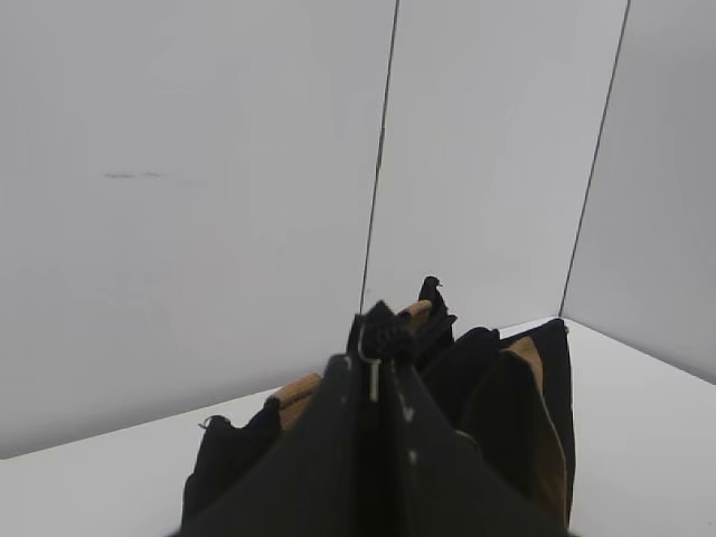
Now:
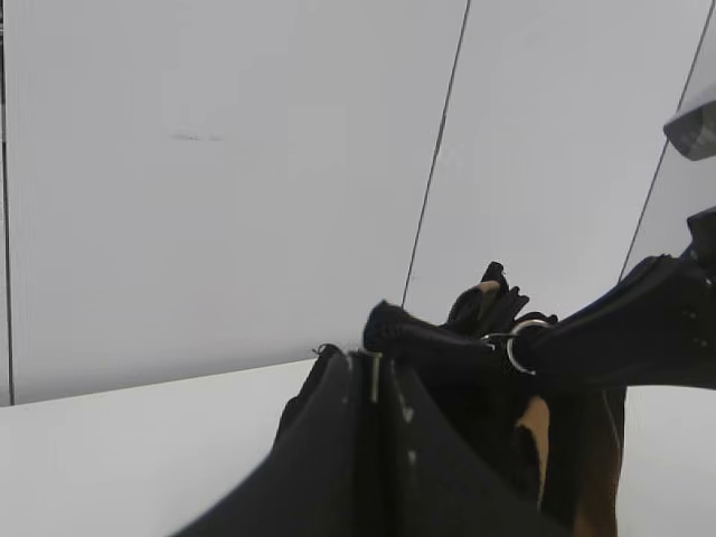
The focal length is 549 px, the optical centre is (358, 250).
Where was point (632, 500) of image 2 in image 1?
[591, 496]
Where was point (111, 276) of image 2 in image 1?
[46, 329]
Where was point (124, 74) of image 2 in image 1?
[42, 121]
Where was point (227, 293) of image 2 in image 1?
[173, 333]
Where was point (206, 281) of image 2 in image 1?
[149, 323]
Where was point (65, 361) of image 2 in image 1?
[4, 423]
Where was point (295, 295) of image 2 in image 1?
[245, 328]
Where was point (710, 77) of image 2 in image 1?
[626, 79]
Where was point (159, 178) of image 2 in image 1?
[88, 223]
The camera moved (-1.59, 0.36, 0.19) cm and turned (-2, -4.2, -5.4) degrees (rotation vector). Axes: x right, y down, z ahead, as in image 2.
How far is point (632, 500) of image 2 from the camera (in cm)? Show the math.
In image 1: (591, 496)
Lens distortion: small
Without the rotation = (591, 496) rotated by (2, 4.2, 5.4) degrees = (612, 504)
Shift in x = 612 - 632 = -20 px
Pixels from centre = 612 - 358 = 254 px
Depth = (focal length × move right - pixels from centre × move ahead) / shift = (549 × (-1.59) - 254 × 0.19) / (-20) = (-872.91 - 48.26) / (-20) = -921.17 / (-20) = 46.1 cm
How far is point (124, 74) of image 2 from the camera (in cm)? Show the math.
In image 1: (42, 121)
Lens distortion: small
Without the rotation = (42, 121) rotated by (2, 4.2, 5.4) degrees = (105, 79)
Shift in x = 105 - 124 = -19 px
Pixels from centre = 105 - 358 = -253 px
Depth = (focal length × move right - pixels from centre × move ahead) / shift = (549 × (-1.59) - (-253) × 0.19) / (-19) = (-872.91 - (-48.07)) / (-19) = -824.84 / (-19) = 43.4 cm
